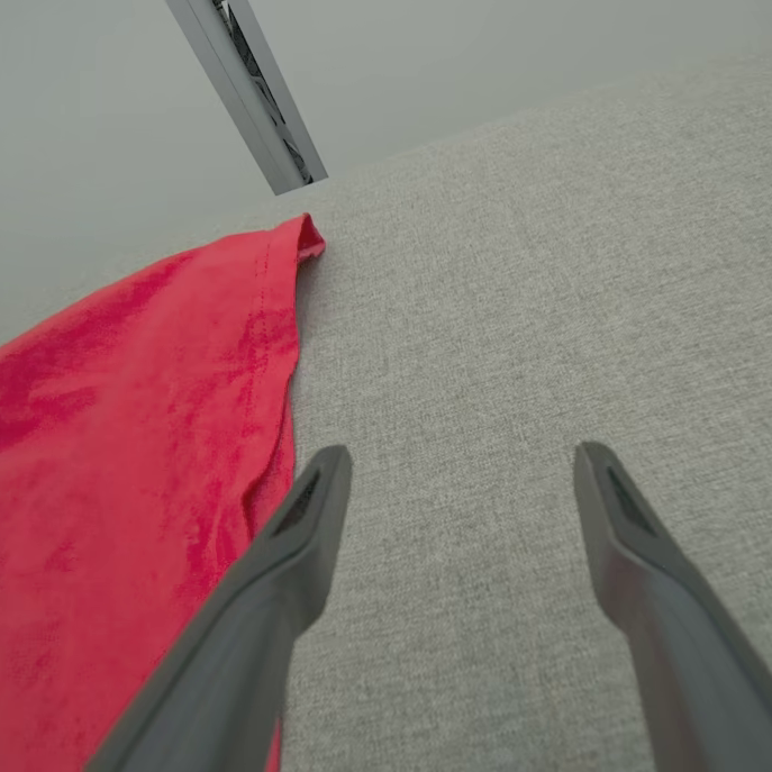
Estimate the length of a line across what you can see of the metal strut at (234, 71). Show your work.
Real span ≈ 6.8 cm
Opposite edges: (211, 83), (272, 52)
Span in the image = √((272 − 211)² + (83 − 52)²) = 68 px
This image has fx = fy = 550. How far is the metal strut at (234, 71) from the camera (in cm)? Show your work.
Depth = focal length × real span ÷ span in the image = 550 × 6.8 ÷ 68 = 55.0 cm
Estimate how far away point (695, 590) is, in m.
0.071
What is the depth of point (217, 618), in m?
0.068
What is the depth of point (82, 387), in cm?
22.0
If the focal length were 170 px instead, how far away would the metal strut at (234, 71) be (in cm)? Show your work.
Depth = focal length × real span ÷ span in the image = 170 × 6.8 ÷ 68 = 17.0 cm
